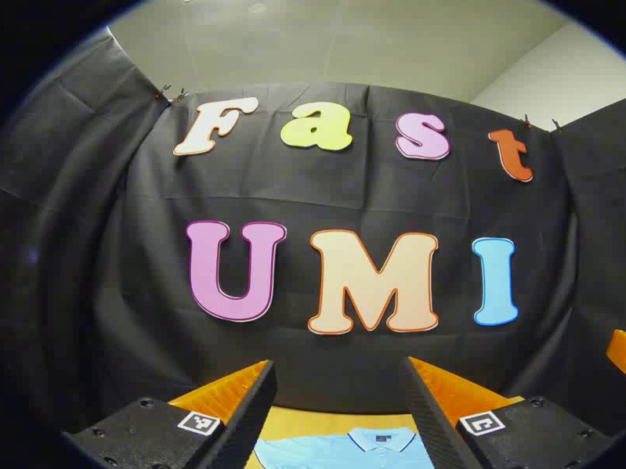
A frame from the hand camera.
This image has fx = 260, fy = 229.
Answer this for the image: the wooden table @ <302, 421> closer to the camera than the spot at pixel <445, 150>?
Yes
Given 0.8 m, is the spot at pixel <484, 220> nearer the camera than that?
Yes
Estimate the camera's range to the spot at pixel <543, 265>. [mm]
506
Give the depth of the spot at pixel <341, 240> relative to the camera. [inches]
24.8
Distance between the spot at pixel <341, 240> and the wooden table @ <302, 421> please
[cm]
57.5
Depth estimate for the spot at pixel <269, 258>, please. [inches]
24.5
